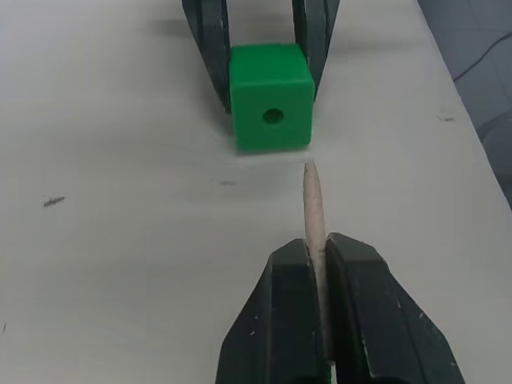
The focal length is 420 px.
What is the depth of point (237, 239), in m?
0.140
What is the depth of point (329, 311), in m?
0.083
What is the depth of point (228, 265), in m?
0.135
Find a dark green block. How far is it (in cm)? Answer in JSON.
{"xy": [272, 87], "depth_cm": 14.0}
